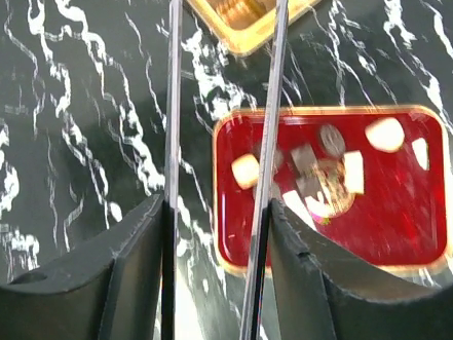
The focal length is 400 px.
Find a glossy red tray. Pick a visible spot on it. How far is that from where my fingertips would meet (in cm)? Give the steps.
Where the fingertips would meet: at (218, 205), depth ~ 14.9 cm
Glossy red tray: at (393, 224), depth ~ 42.2 cm
Ahead = object depth - fingertip depth = 42.2 - 14.9 = 27.3 cm
Right of the fingertips ~ 18.2 cm
Down from the fingertips ~ 5.6 cm
Total distance = sqrt(ahead**2 + right**2 + down**2) = sqrt(27.3**2 + 18.2**2 + 5.6**2) = 33.3 cm
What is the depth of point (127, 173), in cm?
44.1
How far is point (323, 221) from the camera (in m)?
0.42
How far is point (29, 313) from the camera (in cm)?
4.6
